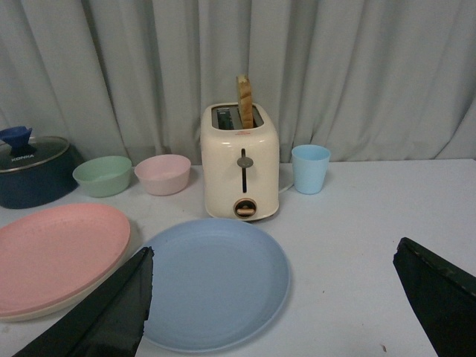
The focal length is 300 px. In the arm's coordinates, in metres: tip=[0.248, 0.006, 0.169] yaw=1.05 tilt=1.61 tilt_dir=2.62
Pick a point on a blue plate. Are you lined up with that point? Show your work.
Blue plate: at (222, 278)
Where the gripper would land, going straight down: below the picture
Error right in the picture ≈ -0.039 m
Error up in the picture ≈ 0.235 m
Picture right, in the arm's axes = (cos(yaw), sin(yaw)) = (cos(1.05), sin(1.05)) = (0.498, 0.867)
Picture up, in the arm's axes = (-sin(yaw), cos(yaw)) = (-0.867, 0.498)
Move = error right × picture right + error up × picture up = -0.039 × (0.498, 0.867) + 0.235 × (-0.867, 0.498) = (-0.223, 0.083) m
New position = tip + move = (0.248, 0.006) + (-0.223, 0.083) = (0.025, 0.089) m
Distance to move = √((-0.223)² + 0.083²) = 0.238 m
Lined up (within 0.02 m)? 0.238 ≥ 0.02, so no
